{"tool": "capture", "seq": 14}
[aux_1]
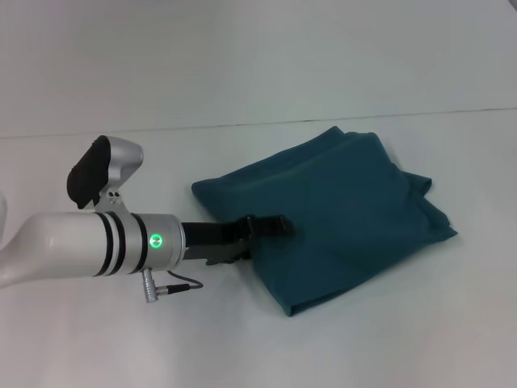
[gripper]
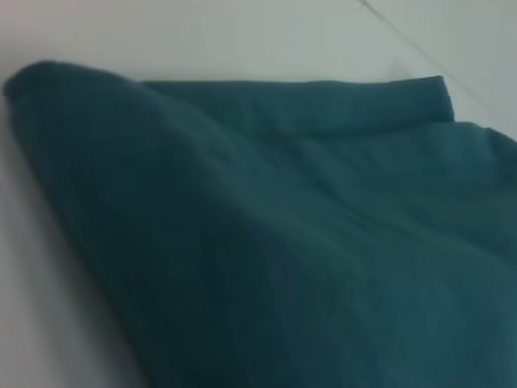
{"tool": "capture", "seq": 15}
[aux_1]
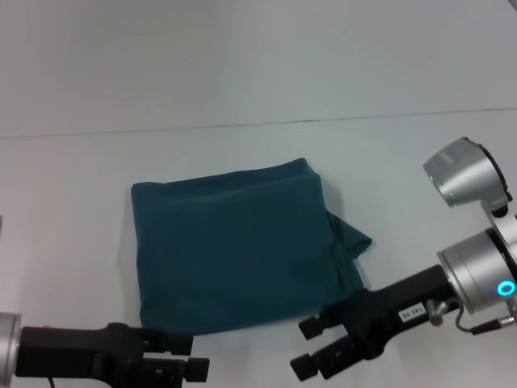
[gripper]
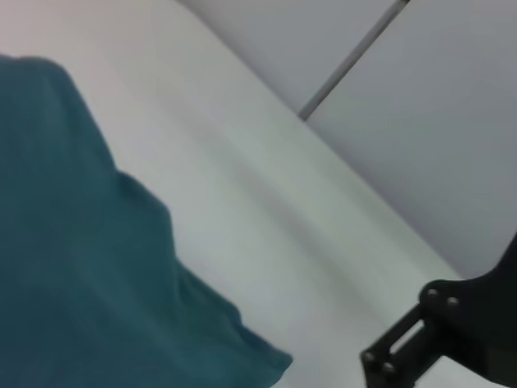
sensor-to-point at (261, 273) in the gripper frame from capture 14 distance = 0.18 m.
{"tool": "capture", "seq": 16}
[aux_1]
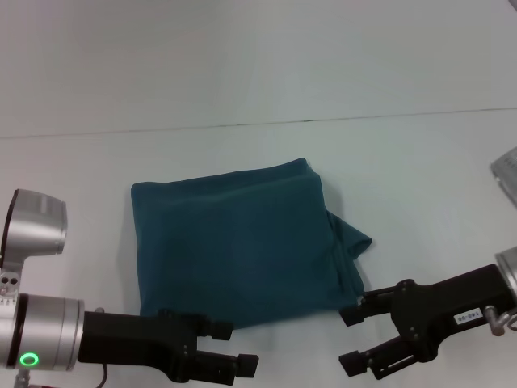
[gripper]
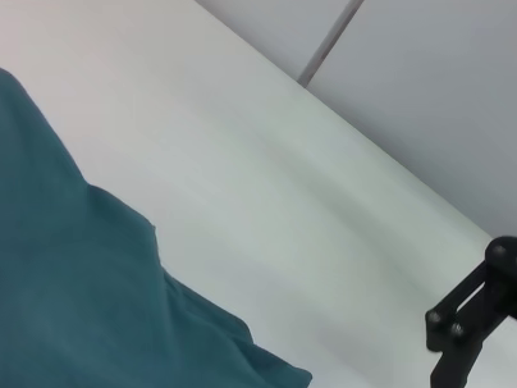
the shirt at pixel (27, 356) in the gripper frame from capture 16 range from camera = 0.23 m.
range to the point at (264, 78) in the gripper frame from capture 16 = 0.70 m.
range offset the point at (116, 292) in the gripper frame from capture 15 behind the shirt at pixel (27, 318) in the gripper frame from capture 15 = 0.04 m.
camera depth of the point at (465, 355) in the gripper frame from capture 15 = 0.30 m.
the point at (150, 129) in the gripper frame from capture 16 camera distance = 0.49 m.
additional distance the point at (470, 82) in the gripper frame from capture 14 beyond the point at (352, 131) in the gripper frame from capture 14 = 0.16 m.
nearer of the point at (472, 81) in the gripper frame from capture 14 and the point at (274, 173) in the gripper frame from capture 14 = The point at (274, 173) in the gripper frame from capture 14.
